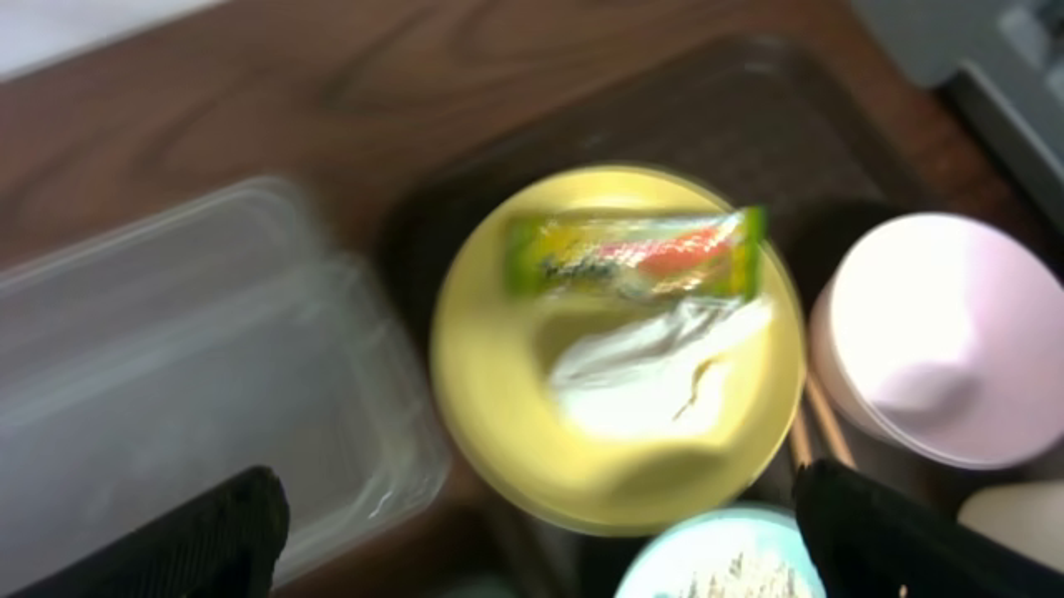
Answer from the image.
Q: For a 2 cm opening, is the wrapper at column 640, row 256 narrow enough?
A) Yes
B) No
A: B
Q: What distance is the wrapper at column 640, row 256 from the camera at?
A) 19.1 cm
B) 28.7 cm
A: B
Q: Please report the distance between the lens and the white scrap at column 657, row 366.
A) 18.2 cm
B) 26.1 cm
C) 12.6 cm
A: B
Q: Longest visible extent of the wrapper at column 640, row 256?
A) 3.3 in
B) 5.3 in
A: B
